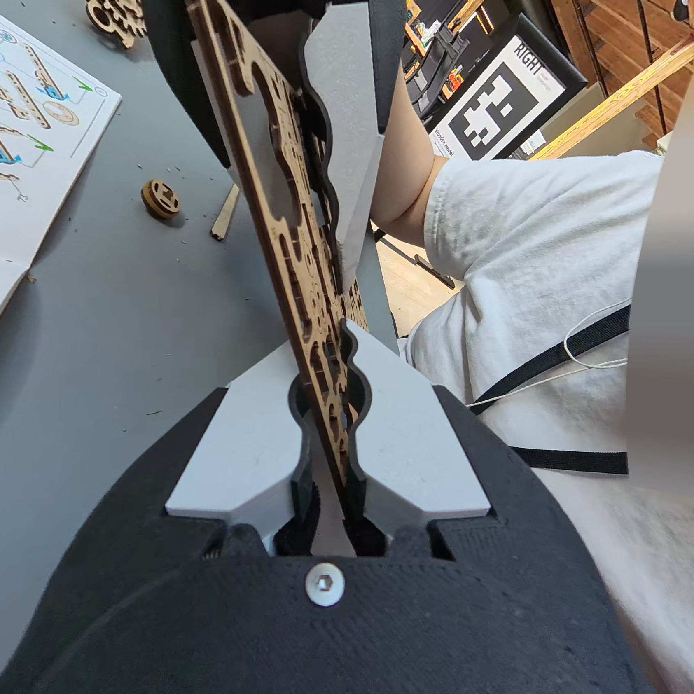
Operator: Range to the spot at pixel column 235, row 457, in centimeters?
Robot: 7.3 centimeters.
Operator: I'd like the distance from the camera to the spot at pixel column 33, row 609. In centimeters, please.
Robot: 9.4 centimeters.
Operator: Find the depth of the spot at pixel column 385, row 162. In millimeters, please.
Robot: 328 millimeters.
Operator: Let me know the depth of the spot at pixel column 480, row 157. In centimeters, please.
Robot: 78.8 centimeters.
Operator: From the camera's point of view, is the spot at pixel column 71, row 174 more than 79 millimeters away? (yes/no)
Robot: Yes.
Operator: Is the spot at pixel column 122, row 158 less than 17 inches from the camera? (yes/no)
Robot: Yes.
